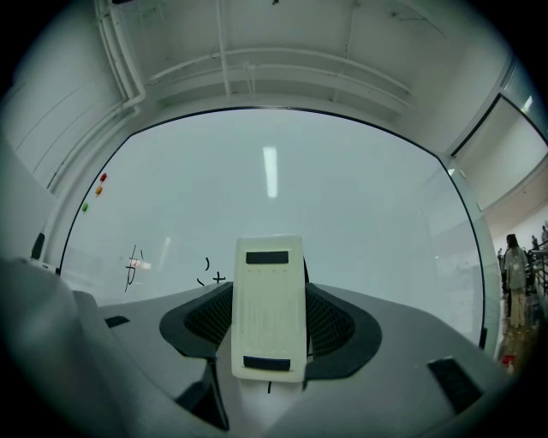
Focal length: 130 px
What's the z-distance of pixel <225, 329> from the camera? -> It's 0.082 m away.
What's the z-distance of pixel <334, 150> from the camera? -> It's 0.195 m away.
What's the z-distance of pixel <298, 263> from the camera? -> It's 0.100 m away.
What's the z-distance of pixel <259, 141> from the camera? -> It's 0.204 m away.
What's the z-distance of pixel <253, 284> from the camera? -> It's 0.096 m away.
